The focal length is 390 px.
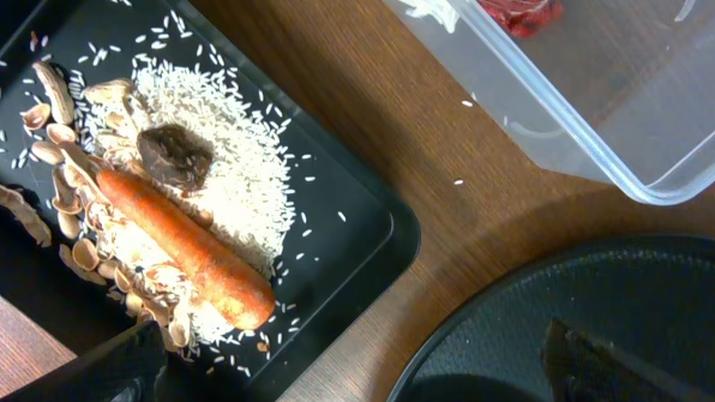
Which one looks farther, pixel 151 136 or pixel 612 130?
pixel 612 130

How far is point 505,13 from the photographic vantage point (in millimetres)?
212

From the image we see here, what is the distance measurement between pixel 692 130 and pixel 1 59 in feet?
1.432

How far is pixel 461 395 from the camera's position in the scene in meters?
0.269

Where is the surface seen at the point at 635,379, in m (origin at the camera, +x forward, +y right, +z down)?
(0.068, 0.049, 0.032)

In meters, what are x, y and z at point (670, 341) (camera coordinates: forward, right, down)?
(0.271, 0.220, 0.099)

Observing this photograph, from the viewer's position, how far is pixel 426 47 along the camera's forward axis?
24.5 cm

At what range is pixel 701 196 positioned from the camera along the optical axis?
10.37 inches

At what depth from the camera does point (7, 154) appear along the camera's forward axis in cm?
23.8

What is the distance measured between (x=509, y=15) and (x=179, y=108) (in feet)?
0.649

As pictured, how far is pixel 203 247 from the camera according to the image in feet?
0.741

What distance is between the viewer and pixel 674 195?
0.512 feet

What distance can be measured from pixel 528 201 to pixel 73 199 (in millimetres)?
290

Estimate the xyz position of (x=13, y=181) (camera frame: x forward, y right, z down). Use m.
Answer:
(0.240, -0.214, -0.012)

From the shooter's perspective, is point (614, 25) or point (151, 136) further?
point (614, 25)

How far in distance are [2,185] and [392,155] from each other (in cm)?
24.5

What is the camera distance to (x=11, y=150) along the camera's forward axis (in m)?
0.238

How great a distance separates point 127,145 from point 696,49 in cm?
36.3

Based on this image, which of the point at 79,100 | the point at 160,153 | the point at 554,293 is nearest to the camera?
the point at 160,153

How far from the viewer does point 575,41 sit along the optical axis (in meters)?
0.246

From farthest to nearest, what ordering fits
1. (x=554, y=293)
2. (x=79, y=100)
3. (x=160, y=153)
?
(x=554, y=293), (x=79, y=100), (x=160, y=153)

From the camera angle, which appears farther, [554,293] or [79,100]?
[554,293]

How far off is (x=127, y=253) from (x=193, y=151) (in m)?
0.078
